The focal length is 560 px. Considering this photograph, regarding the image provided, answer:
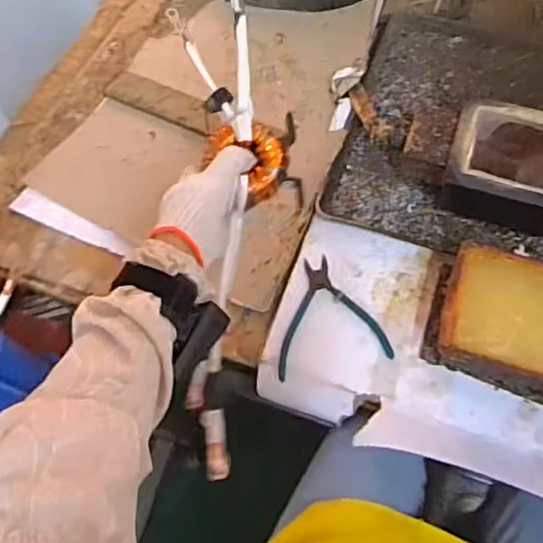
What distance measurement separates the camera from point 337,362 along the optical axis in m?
0.646

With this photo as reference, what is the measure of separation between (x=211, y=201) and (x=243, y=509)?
47.5 cm

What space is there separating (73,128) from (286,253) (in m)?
0.400

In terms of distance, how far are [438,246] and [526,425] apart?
0.719 ft

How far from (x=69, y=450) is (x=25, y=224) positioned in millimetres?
522

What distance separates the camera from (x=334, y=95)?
771 mm

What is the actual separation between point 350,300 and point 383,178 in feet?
0.588

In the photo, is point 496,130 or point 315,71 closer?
point 496,130

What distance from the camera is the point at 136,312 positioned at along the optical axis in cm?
42.5

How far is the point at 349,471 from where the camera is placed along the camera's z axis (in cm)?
64.9

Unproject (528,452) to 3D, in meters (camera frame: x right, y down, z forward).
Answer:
(0.268, 0.185, 0.579)

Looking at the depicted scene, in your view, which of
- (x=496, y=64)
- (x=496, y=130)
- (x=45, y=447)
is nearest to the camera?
(x=45, y=447)

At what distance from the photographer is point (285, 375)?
0.647 metres

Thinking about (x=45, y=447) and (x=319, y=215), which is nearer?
(x=45, y=447)

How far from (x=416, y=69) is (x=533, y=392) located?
1.610 feet

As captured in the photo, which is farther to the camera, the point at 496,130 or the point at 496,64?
the point at 496,64

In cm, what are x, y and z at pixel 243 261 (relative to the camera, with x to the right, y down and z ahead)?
(-3.1, -1.8, 73.5)

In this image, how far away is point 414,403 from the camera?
616mm

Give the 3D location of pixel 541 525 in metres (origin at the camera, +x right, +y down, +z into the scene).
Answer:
(0.284, 0.259, 0.591)

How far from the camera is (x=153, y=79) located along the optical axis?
864mm

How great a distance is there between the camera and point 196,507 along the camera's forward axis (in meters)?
0.812

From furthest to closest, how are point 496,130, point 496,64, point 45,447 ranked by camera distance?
point 496,64
point 496,130
point 45,447

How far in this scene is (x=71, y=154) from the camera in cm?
85.4
